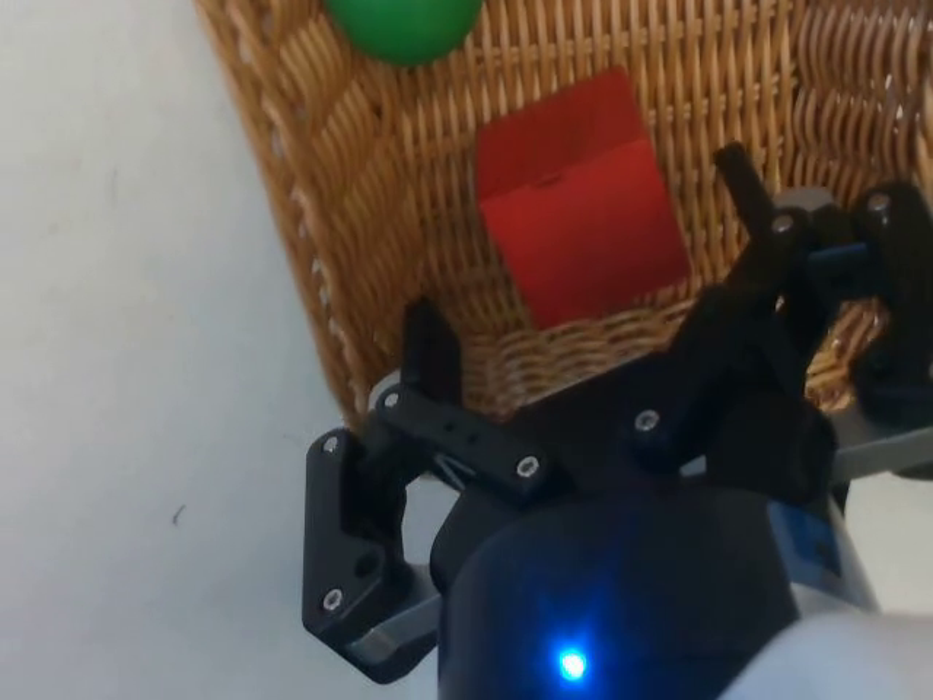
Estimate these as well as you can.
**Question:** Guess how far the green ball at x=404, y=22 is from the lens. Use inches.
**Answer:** The green ball at x=404, y=22 sits about 9.0 in away.

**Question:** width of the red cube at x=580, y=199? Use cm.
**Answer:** Around 5.0 cm across.

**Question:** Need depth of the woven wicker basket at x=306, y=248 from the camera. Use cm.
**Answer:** 25.9 cm, roughly.

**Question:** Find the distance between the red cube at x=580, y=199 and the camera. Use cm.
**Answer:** 24.2 cm from the camera.

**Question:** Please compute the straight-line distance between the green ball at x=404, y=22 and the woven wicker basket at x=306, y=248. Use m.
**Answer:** Somewhere around 0.069 m.

